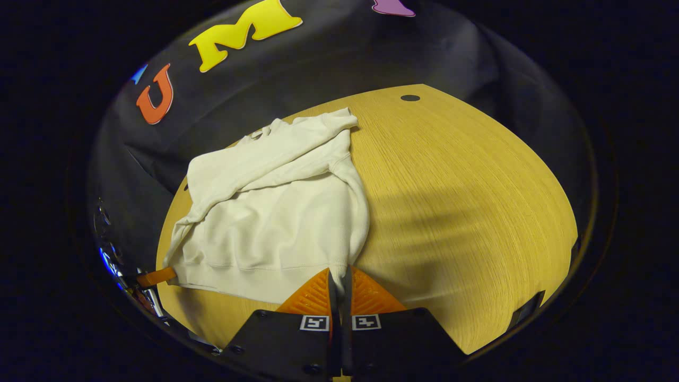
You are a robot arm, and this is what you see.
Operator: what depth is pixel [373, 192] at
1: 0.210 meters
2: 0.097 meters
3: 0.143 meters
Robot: 1: 0.210 meters
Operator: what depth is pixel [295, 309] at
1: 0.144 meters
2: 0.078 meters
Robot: 2: 0.078 meters
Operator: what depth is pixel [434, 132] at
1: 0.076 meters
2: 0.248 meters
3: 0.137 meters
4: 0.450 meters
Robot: 2: 0.248 meters
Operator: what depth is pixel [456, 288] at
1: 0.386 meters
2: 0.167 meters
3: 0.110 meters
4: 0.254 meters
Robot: 3: 0.110 meters
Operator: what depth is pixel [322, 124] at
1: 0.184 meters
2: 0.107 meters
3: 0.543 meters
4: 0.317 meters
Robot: 4: 0.317 meters
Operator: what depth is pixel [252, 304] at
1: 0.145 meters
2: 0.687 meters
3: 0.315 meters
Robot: 1: 0.145 meters
